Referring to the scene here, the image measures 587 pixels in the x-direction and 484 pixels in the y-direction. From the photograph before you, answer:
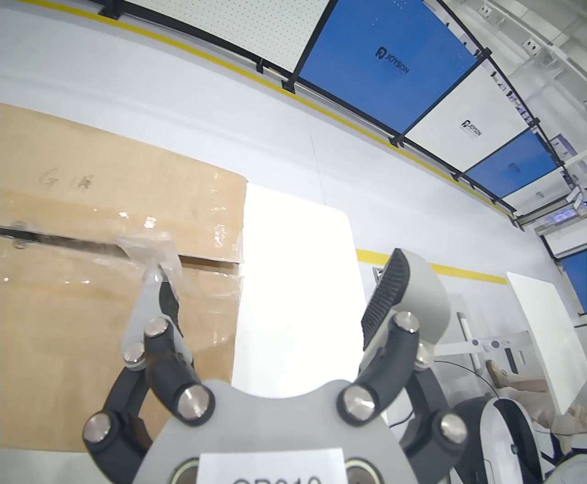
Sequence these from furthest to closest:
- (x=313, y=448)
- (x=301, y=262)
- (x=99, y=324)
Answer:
(x=301, y=262) → (x=99, y=324) → (x=313, y=448)

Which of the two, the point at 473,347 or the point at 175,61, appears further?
the point at 175,61

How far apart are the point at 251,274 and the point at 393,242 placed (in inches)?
63.21

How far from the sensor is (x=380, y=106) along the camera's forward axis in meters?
2.222

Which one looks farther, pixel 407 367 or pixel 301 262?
pixel 301 262

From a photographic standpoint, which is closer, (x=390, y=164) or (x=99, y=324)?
(x=99, y=324)

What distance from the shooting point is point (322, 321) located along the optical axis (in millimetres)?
403

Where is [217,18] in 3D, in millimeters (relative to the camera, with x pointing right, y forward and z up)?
(-493, 1500, 1770)

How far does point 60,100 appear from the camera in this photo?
0.970 m

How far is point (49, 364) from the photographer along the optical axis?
0.123m

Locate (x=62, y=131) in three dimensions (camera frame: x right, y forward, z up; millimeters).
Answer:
(-189, 175, 104)

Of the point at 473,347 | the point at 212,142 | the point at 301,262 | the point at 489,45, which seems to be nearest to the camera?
the point at 301,262

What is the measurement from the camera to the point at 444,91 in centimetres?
207.1

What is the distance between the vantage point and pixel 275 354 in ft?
1.132

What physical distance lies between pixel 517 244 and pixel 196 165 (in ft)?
16.322

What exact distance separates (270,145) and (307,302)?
4.531 ft

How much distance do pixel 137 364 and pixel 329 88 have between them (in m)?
2.600

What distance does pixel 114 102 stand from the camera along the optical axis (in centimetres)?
109.7

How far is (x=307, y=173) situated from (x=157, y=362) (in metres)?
1.604

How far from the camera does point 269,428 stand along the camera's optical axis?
0.179ft

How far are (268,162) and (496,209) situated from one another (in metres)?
4.366

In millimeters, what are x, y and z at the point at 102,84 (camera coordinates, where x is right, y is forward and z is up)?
(-989, 1111, 923)

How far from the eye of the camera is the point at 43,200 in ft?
0.471
